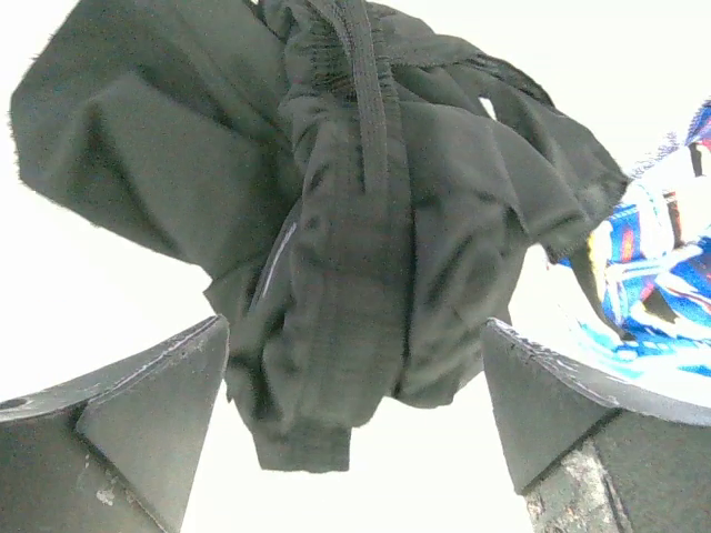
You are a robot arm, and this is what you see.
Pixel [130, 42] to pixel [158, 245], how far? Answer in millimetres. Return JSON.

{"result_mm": 101}

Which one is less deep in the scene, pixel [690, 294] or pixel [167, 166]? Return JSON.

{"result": "pixel [167, 166]"}

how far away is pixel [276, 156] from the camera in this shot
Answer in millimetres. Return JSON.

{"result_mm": 217}

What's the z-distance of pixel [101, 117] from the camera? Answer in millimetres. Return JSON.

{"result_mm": 194}

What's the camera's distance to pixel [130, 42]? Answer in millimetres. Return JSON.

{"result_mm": 212}

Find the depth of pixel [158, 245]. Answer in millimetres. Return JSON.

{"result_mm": 221}

